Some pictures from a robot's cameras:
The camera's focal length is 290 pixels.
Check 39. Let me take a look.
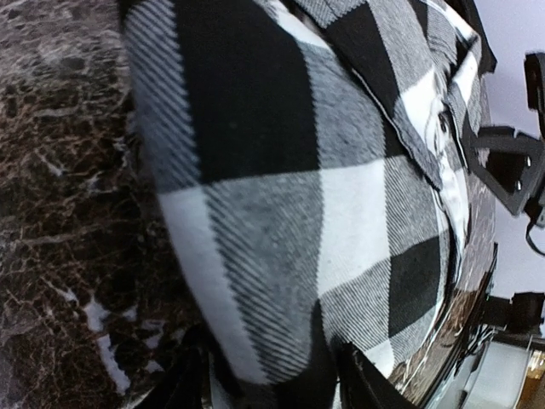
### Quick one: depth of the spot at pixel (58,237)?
0.070m

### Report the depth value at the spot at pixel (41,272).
0.067m

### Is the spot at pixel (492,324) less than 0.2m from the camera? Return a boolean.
false

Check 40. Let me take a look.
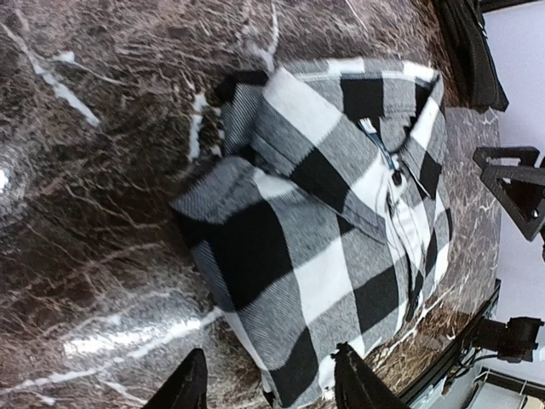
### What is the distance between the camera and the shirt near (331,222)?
0.151m

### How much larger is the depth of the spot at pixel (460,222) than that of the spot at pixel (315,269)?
0.216m

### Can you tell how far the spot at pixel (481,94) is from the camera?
0.341m

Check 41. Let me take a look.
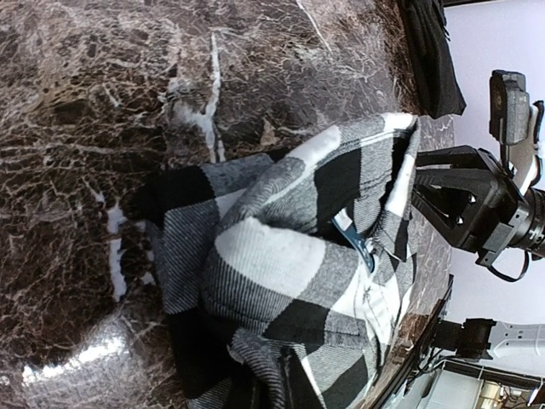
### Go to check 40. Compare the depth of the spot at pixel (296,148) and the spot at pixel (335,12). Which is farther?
the spot at pixel (335,12)

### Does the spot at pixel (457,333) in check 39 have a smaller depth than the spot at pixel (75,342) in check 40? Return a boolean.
false

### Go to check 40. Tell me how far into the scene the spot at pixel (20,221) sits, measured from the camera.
0.106m

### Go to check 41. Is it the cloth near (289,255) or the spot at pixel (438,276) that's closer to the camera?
the cloth near (289,255)

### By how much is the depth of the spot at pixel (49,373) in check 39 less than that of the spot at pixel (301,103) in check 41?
0.109m

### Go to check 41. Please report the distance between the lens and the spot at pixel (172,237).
0.095m

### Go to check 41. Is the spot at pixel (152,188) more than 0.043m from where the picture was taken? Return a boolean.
true

